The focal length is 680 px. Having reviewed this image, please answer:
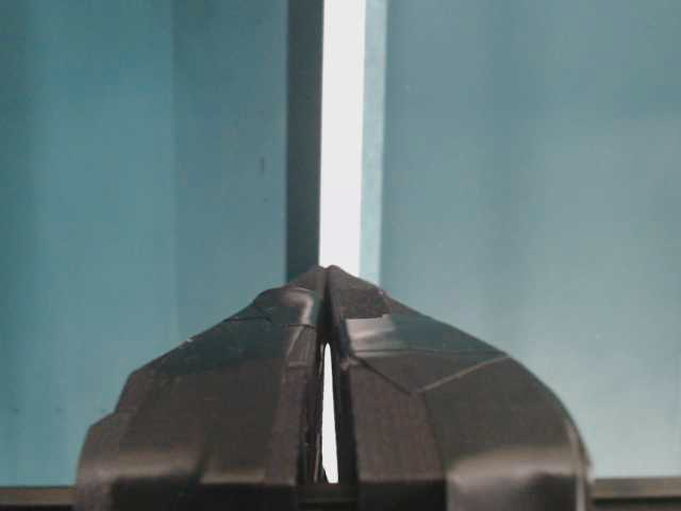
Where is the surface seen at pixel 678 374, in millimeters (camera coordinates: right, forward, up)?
(165, 317, -58)

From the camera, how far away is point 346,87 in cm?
29.4

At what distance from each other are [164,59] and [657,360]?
0.870 feet

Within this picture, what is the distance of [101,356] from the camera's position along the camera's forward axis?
314 mm

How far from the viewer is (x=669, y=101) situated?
0.302 meters

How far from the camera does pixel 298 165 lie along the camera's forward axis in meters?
0.305

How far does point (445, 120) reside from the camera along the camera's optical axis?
0.305m

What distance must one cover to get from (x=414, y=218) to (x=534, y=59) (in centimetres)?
8.8

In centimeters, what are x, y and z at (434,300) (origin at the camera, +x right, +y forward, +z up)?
(4.9, 31.3, -2.3)

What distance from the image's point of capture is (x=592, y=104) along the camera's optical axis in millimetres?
303

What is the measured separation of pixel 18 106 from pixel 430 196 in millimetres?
189

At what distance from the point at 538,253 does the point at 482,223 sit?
3.0 centimetres

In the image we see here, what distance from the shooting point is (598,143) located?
0.305 m

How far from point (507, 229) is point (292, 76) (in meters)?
0.120

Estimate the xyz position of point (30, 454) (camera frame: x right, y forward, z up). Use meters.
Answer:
(-0.141, 0.320, -0.096)

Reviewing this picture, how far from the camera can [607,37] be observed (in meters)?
0.299

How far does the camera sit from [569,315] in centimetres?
31.4

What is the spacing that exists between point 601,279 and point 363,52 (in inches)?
5.91
